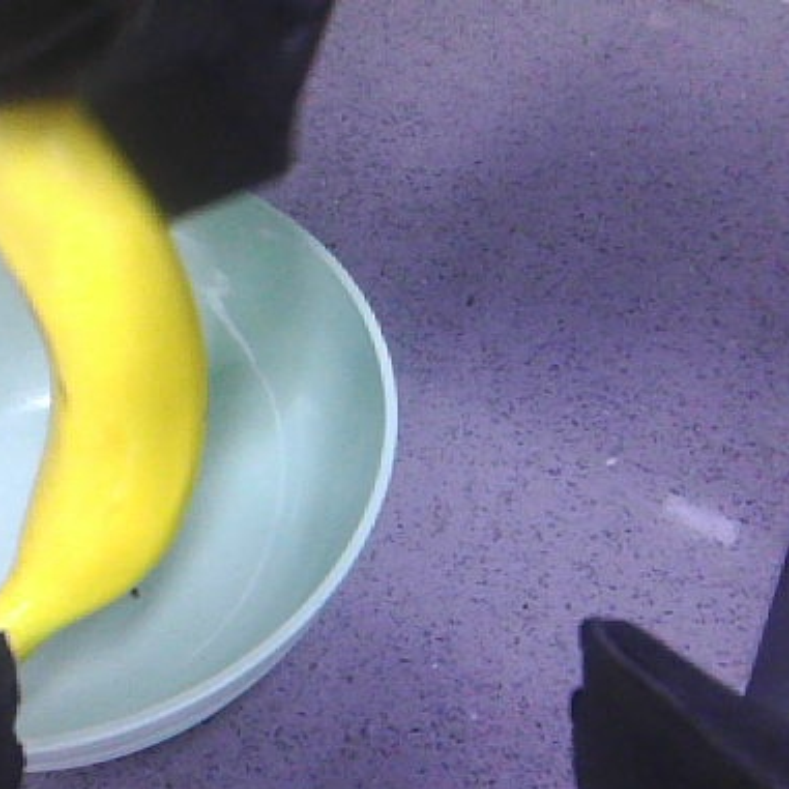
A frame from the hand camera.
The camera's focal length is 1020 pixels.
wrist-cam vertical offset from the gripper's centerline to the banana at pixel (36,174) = up by 5.2 cm
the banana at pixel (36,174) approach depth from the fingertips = 11.8 cm
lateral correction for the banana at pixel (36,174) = left by 5.0 cm
